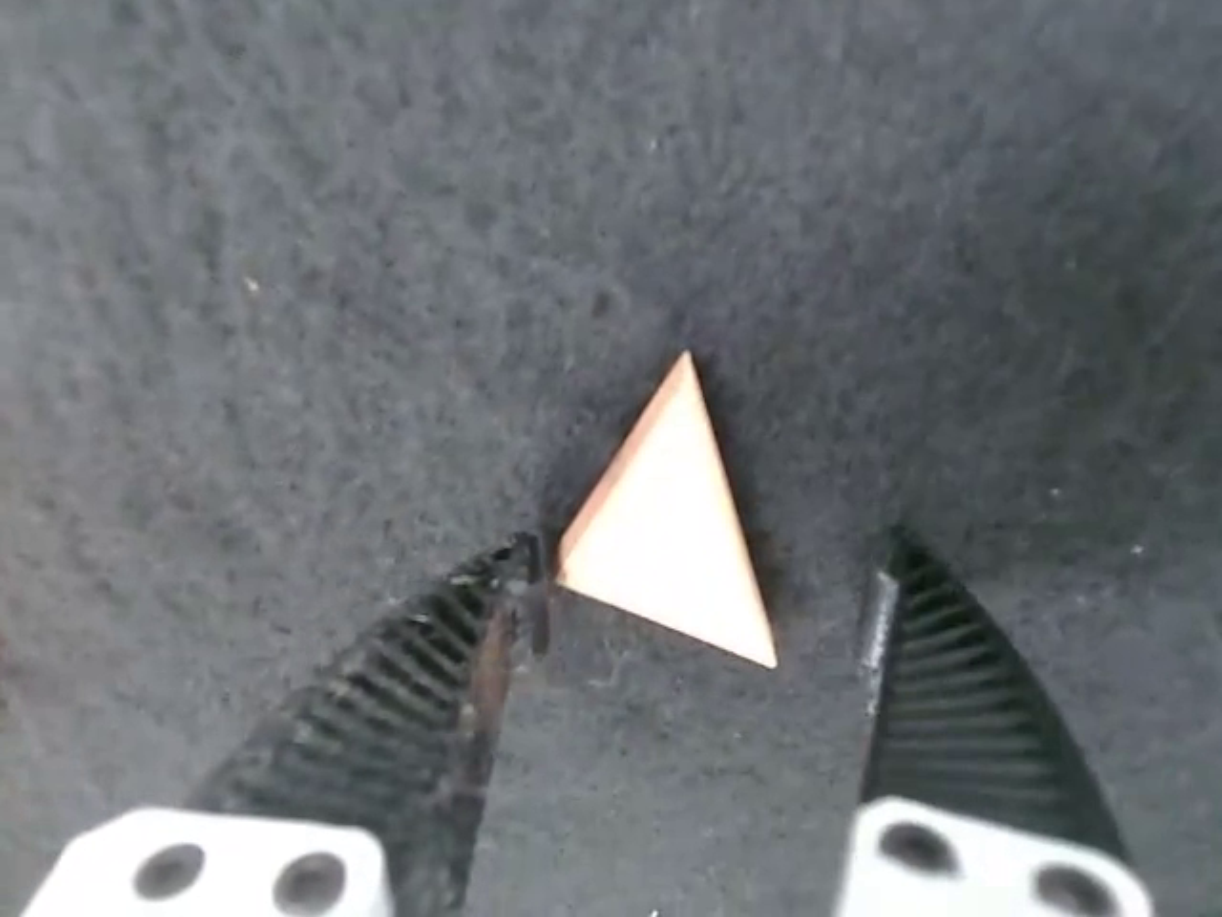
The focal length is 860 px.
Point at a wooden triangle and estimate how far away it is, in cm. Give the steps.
Position in the image: (655, 545)
Edges: (559, 558), (734, 508)
Apparent span = sqrt((734 - 559)**2 + (558 - 508)**2) = 182 px
Actual span ~ 2.4 cm
Depth = focal length * actual span / apparent span = 860 * 2.4 / 182 = 11.3 cm
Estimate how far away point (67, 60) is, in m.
0.089
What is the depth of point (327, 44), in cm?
8.6
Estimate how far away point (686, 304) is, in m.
0.099
